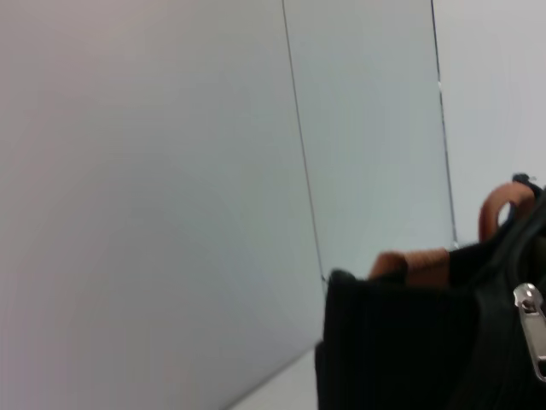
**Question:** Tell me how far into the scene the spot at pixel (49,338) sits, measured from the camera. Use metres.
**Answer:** 0.385 metres

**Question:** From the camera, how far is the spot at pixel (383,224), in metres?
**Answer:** 0.752 metres

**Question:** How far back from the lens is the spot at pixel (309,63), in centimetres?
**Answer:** 62.2 centimetres

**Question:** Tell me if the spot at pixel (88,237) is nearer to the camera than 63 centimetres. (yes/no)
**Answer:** Yes

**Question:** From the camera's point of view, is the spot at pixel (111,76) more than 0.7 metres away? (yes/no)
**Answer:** No

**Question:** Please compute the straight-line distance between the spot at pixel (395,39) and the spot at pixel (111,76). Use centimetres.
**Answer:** 50.6 centimetres

